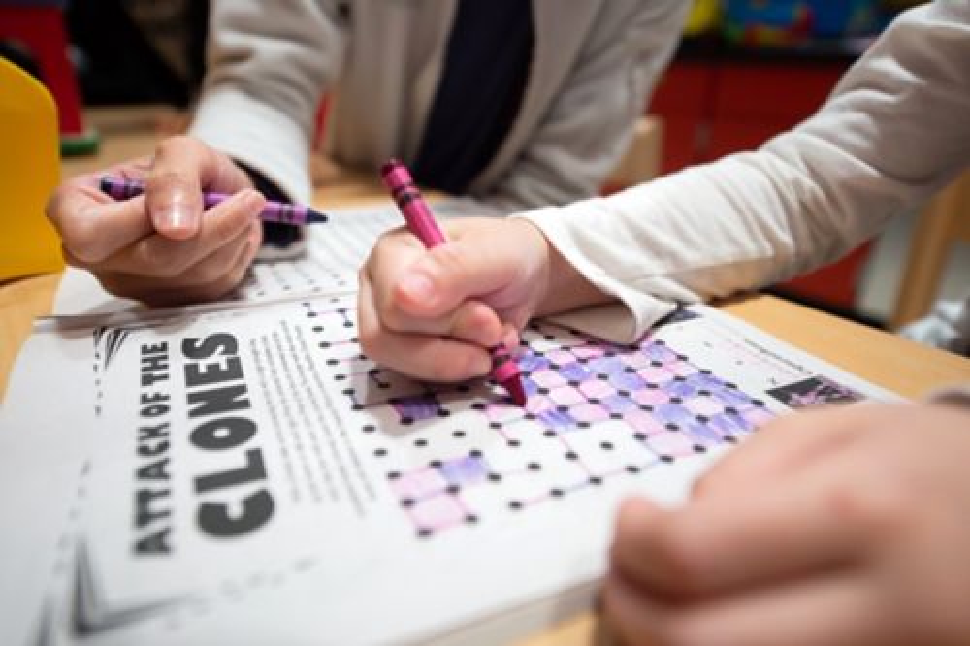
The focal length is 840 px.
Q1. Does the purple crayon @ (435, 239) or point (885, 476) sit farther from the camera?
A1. the purple crayon @ (435, 239)

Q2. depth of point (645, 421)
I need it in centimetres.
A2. approx. 22.1 centimetres

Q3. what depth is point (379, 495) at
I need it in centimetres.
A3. approx. 19.0 centimetres

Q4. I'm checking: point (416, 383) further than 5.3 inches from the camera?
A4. yep

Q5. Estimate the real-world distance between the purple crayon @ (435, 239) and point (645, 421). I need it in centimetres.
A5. approx. 7.9 centimetres

